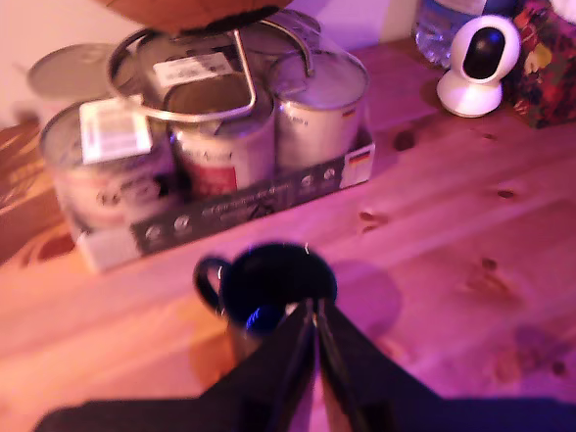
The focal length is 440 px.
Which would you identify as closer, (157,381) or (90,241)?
(157,381)

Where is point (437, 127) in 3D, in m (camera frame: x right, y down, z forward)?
(0.194, -0.115, 0.576)

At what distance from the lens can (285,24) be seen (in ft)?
1.619

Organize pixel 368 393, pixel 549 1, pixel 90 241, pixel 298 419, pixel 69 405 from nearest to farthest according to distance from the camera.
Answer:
pixel 368 393
pixel 298 419
pixel 69 405
pixel 90 241
pixel 549 1

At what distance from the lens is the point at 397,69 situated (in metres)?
0.666

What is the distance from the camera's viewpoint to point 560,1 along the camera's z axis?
20.18 inches

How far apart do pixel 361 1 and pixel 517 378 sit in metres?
0.531

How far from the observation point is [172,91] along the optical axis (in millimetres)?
412

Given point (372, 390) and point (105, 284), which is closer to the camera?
point (372, 390)

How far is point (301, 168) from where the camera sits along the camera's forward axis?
457mm

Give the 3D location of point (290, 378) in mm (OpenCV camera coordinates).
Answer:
(1, 33, 91)

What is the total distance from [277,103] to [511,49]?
1.032 ft

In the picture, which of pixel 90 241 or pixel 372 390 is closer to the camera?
pixel 372 390

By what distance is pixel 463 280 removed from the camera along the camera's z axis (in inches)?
16.68

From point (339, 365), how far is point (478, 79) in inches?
21.79

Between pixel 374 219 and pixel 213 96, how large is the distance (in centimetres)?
20.7

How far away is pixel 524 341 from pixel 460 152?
247 mm

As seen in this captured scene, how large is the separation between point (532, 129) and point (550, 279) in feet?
0.783

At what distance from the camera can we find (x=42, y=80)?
0.425m

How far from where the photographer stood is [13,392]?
1.150ft

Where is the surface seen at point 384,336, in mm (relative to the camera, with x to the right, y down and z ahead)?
(83, 104, 385)

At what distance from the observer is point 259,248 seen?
1.081 ft

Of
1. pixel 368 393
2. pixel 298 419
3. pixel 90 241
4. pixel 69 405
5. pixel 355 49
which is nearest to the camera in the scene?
pixel 368 393
